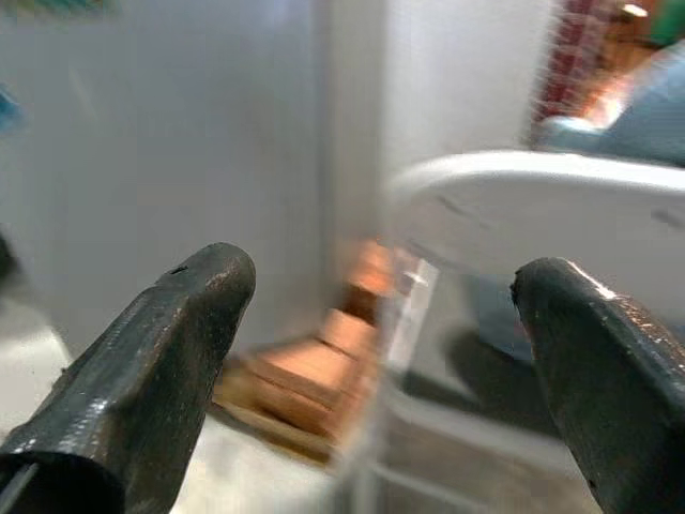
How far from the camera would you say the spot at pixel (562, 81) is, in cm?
82.1

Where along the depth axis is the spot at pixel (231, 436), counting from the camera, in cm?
94.5

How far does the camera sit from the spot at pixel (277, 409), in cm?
90.3

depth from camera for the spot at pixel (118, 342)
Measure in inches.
2.5

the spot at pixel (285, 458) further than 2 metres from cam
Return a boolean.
false

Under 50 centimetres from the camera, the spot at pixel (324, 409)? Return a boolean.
false

